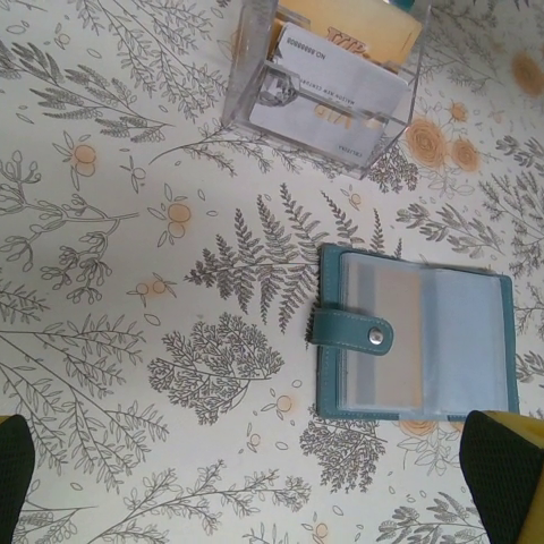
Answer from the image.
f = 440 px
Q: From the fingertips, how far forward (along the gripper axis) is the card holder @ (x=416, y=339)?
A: 16.5 centimeters
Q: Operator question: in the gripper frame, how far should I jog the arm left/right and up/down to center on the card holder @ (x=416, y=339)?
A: 11.2 centimeters right / 8.9 centimeters down
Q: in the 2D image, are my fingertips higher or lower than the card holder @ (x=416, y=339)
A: lower
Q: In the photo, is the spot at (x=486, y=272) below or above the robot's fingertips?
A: above
